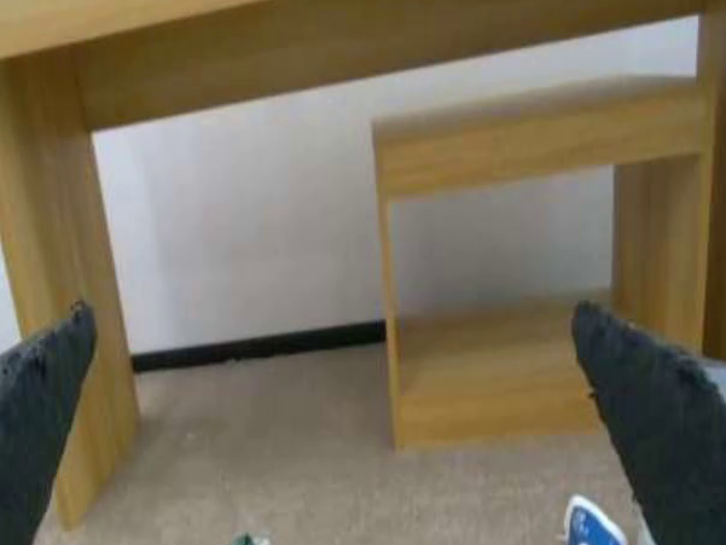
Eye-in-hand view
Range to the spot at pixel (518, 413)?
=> 4 feet
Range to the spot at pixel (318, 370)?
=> 5 feet
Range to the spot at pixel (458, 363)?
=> 4 feet
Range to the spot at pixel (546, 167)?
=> 4 feet
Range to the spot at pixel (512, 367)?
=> 4 feet
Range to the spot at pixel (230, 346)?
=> 6 feet
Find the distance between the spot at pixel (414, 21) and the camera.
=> 4 feet
